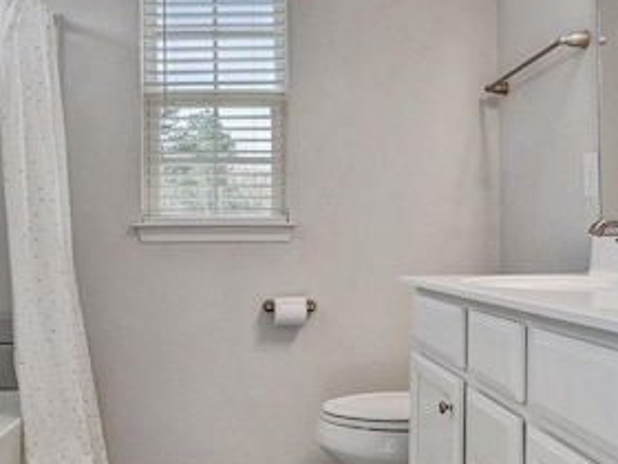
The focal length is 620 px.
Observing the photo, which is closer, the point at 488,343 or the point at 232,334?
the point at 488,343

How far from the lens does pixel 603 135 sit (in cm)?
175

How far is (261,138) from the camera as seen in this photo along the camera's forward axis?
2.45 metres

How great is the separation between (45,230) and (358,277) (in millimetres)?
1193

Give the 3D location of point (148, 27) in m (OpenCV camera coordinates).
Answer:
(-0.64, -0.80, 2.39)

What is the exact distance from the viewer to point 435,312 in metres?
1.57

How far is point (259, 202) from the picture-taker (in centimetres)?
244

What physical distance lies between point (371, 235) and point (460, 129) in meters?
0.54

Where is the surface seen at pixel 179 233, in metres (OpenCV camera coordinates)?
(-0.52, 0.00, 2.40)

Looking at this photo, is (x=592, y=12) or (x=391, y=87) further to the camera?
(x=391, y=87)

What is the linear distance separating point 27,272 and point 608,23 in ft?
6.16

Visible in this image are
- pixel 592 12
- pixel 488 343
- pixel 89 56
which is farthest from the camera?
pixel 89 56

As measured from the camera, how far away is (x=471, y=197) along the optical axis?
2.52m

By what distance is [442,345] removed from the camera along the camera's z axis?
1.52m

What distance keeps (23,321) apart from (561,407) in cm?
165

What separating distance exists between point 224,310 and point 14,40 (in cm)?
123

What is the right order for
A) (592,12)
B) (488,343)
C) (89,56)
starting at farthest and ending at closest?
(89,56) → (592,12) → (488,343)

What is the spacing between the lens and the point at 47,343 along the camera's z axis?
2045 mm

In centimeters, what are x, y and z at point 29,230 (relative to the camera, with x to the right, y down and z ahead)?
(-96, 0, 202)

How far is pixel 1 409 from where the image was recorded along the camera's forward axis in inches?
85.8

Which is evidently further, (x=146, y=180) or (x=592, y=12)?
(x=146, y=180)

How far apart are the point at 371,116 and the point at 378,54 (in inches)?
9.7

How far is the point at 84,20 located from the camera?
7.73 ft
